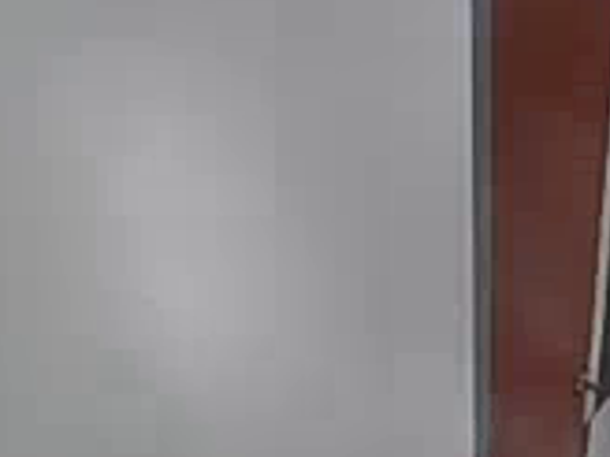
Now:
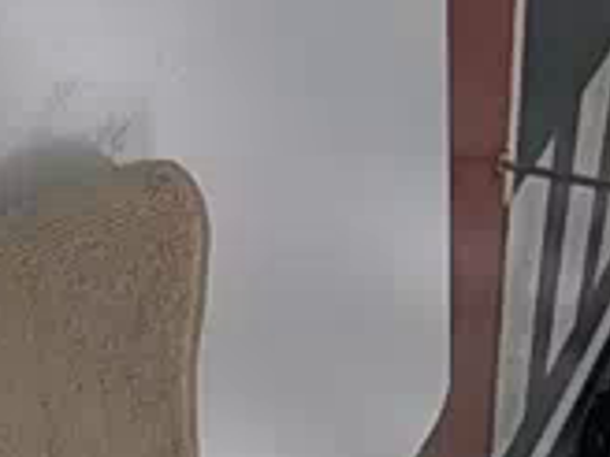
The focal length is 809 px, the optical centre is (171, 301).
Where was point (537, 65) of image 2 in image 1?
out of view
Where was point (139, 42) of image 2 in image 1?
[215, 451]
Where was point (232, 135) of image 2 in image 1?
out of view
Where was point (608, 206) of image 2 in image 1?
out of view
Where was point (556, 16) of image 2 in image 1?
out of view
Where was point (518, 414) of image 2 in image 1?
out of view
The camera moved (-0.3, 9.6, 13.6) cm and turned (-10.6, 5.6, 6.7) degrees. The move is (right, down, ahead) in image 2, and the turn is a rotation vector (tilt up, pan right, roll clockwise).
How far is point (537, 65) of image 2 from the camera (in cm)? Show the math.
Match in image 1: out of view, so can't triangulate
Depth ≈ 327.6 cm
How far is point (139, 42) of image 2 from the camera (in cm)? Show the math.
Match in image 1: (215, 451)
Lens distortion: small
Without the rotation = (215, 451) rotated by (10.6, -5.6, -6.7) degrees = (144, 298)
Shift in y = 298 - 42 = 256 px
Pixels from centre = 298 - 301 = -3 px
Depth = (focal length × move down - pixels from centre × move ahead) / shift = (809 × 9.6 - (-3) × 13.6) / 256 = (7766.4 - (-40.8)) / 256 = 7807.2 / 256 = 30.5 cm
